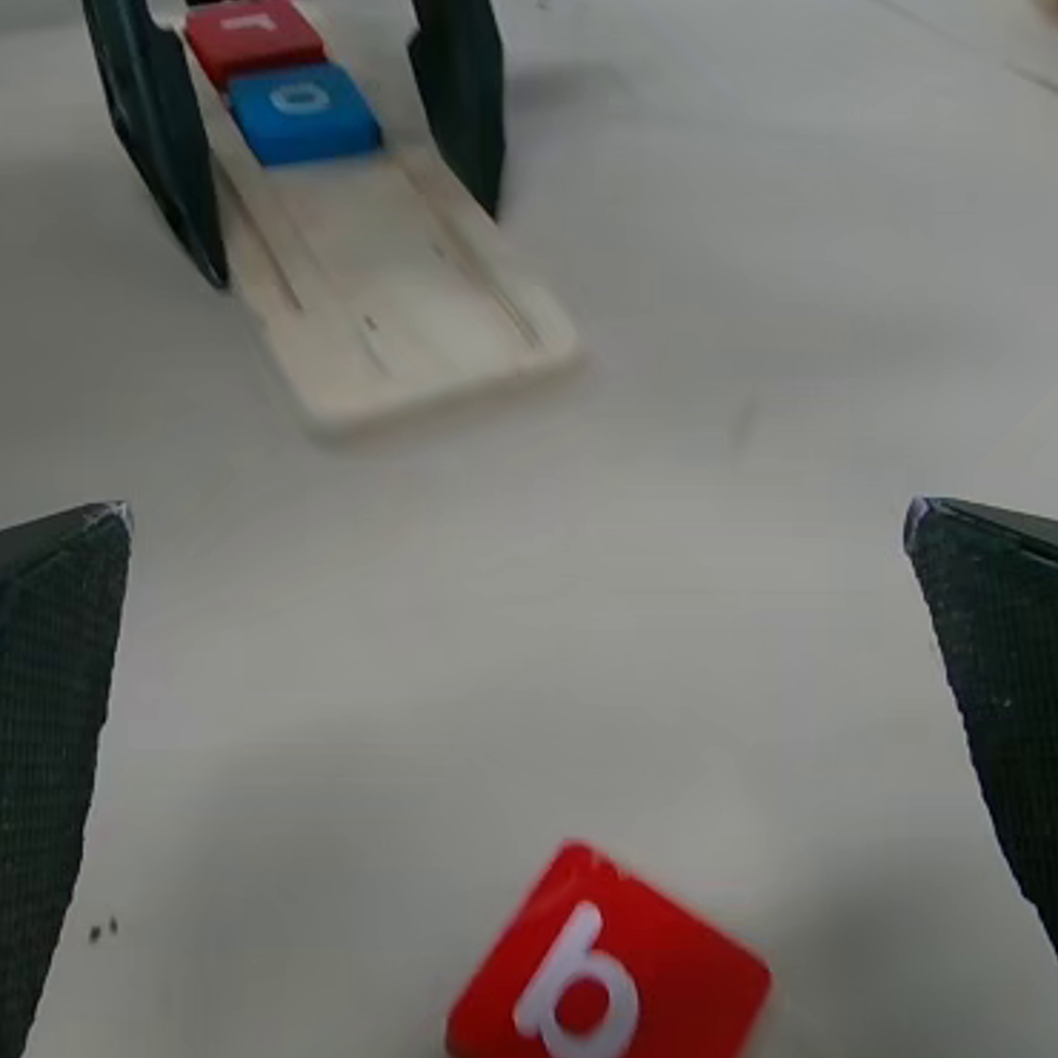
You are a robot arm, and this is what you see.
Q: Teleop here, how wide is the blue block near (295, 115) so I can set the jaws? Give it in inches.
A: 1.2 inches
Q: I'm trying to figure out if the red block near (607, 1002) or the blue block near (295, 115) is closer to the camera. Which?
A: The red block
